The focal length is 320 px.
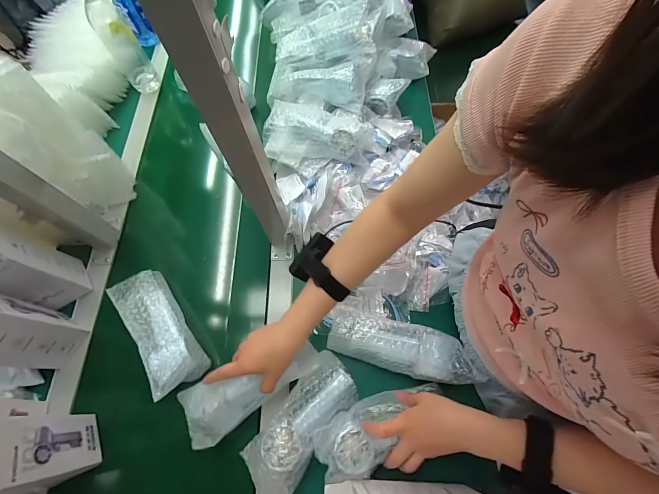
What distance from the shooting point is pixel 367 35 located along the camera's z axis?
0.649 metres

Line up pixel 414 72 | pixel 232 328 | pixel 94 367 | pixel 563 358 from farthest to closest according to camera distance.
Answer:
pixel 232 328, pixel 414 72, pixel 94 367, pixel 563 358

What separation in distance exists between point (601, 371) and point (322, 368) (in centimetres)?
33.3

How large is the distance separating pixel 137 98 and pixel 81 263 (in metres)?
0.439

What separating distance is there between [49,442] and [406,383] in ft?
1.557

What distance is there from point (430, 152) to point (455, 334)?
0.302 meters

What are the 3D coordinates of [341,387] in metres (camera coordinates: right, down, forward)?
(0.017, 0.199, 0.456)

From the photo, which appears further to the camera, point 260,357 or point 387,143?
point 387,143

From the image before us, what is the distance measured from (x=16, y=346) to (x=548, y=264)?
632mm

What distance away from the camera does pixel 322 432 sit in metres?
0.440

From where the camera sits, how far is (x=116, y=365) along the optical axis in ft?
2.091

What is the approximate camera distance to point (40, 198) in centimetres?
47.1

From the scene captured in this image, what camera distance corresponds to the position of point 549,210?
206 mm

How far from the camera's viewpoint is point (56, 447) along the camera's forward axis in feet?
1.357

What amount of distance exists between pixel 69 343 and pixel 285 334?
386 millimetres

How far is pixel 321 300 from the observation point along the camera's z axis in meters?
0.416

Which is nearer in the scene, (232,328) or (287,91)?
(287,91)

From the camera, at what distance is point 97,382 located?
24.02 inches

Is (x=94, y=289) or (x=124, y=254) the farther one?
(x=124, y=254)

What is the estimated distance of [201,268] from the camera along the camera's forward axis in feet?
3.624

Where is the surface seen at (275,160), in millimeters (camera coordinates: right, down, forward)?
(-107, -171, 641)

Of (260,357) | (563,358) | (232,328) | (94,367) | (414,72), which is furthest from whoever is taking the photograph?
(232,328)

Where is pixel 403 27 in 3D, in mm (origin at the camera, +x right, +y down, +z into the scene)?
(156, -464, 682)
